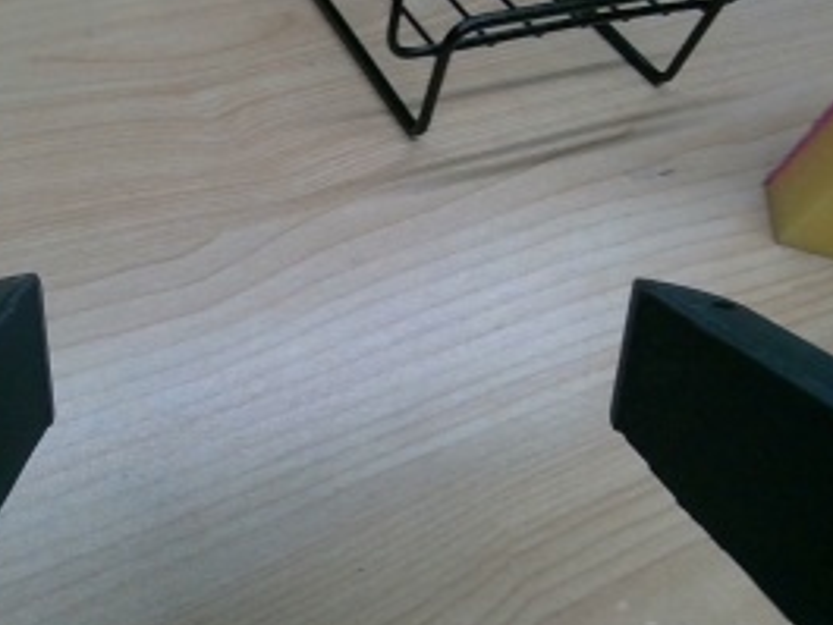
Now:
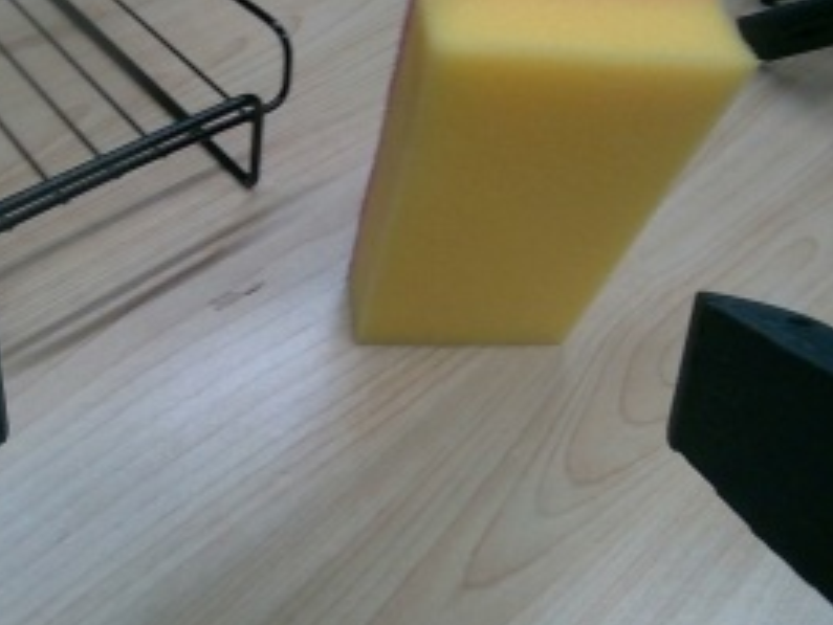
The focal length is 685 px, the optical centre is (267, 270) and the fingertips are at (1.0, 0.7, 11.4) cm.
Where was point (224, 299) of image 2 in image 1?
[638, 173]
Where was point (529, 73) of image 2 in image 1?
out of view
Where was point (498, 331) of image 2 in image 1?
out of view
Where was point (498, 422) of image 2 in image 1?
out of view
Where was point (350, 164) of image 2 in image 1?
[761, 87]
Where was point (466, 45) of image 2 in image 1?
out of view
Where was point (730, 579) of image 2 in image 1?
out of view
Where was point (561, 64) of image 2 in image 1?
out of view
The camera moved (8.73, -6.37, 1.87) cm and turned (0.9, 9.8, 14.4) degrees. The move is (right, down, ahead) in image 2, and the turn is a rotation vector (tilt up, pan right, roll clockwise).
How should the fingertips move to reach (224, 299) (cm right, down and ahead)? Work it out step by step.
In image 1: (638, 173)
Lens distortion: small
With the camera's turn undone = (638, 173) rotated by (-0.9, -9.8, -14.4) degrees = (467, 121)
Disparity in x = 467 - 224 = 243 px
Pixels from centre = 467 - 267 = 200 px
Depth = (focal length × move right - pixels from centre × move ahead) / disparity = (685 × 8.73 - 200 × 1.87) / 243 = (5980.05 - 374) / 243 = 5606.05 / 243 = 23.1 cm
Right of the camera = (x - centre x) × depth / focal length = (224 - 267) × 23.1 / 685 = -1.5 cm
Down from the camera = (y - centre y) × depth / focal length = (299 - 270) × 23.1 / 685 = 1.0 cm
From the fingertips = (right, down, depth) - fingertips = (-1.5, 1.0, 23.1) - (1.0, 0.7, 11.4) = (-2.5, 0.3, 11.7) cm
Between the fingers? no
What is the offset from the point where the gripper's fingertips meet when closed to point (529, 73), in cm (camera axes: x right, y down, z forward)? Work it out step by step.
In image 1: out of view, so can't triangulate
Depth by eye ≈ 14.0 cm
Right of the camera = (x - centre x) × depth / focal length = (529 - 267) × 14.0 / 685 = 5.4 cm
Down from the camera = (y - centre y) × depth / focal length = (73 - 270) × 14.0 / 685 = -4.0 cm
From the fingertips = (right, down, depth) - fingertips = (5.4, -4.0, 14.0) - (1.0, 0.7, 11.4) = (4.4, -4.7, 2.6) cm
Between the fingers? no
